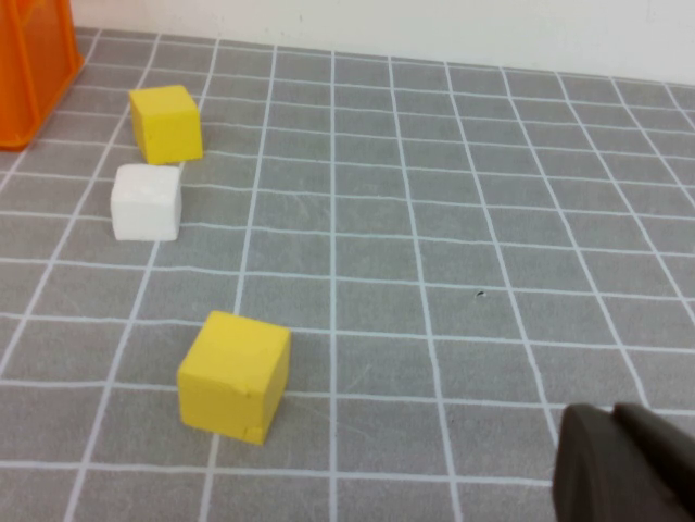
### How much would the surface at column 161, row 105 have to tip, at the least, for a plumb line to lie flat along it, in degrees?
89°

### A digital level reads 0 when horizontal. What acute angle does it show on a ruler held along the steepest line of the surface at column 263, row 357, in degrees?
2°

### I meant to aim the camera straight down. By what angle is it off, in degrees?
50°

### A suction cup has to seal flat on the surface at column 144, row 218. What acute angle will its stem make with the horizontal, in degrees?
4°

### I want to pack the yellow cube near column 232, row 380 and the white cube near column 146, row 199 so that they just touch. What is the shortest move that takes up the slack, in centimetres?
10 cm

